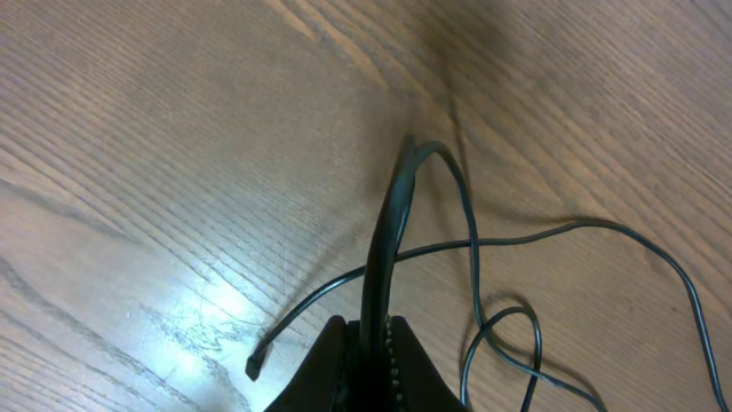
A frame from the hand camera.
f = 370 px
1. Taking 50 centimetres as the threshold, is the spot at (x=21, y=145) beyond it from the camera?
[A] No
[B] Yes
A
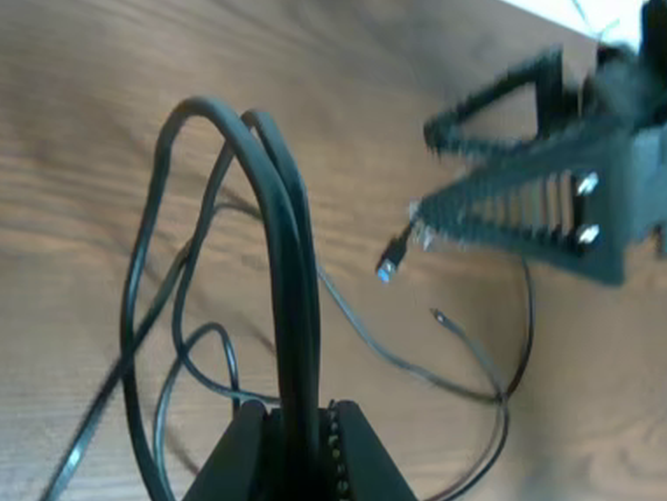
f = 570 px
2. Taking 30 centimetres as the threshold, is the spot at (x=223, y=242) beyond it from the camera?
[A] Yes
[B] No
A
